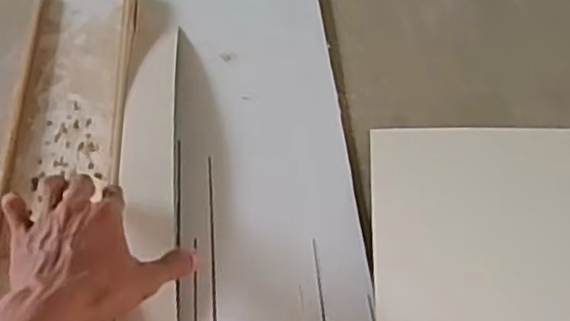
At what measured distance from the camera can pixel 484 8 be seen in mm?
791

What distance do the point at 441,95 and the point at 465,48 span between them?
73 mm

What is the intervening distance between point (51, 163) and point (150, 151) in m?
0.10

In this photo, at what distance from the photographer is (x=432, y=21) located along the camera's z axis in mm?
769

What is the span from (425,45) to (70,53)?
0.39 metres

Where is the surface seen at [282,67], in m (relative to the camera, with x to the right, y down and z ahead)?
(-0.003, -0.100, 0.741)

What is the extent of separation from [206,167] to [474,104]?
11.11 inches

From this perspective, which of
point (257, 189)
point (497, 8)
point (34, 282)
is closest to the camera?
point (34, 282)

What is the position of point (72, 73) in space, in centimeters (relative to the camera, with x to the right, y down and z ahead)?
(-22.5, -9.2, 74.0)

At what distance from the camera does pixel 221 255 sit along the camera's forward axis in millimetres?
602

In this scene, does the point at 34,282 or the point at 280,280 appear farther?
the point at 280,280

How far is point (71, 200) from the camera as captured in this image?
0.51m

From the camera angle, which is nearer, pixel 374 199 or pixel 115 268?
pixel 115 268

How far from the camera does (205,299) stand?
0.57m

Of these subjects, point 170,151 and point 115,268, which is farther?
point 170,151

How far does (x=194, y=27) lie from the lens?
2.570ft

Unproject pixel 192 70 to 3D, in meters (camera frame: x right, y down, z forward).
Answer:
(-0.098, -0.095, 0.733)

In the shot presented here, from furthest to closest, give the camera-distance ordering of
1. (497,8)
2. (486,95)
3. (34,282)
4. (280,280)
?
(497,8) > (486,95) > (280,280) > (34,282)

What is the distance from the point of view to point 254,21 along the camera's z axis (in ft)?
2.60

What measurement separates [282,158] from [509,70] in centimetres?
27.0

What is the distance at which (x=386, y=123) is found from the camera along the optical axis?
0.69 m

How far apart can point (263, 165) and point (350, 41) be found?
191 millimetres

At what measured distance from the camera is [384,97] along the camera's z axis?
0.71 m
